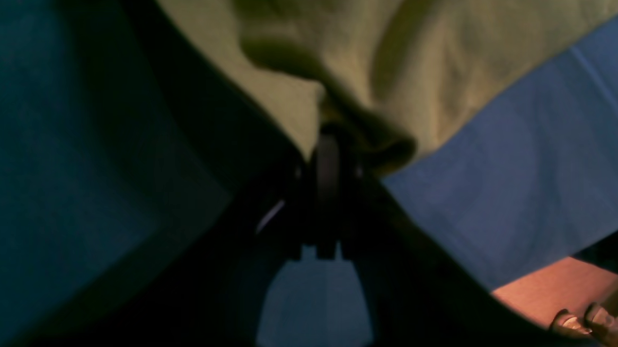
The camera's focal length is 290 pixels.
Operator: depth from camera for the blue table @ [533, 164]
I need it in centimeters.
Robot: The depth is 14.0 centimeters.
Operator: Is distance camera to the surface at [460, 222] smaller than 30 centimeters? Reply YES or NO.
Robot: YES
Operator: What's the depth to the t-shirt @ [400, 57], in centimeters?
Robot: 11.5 centimeters.
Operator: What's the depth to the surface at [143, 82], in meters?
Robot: 0.103 meters or so.
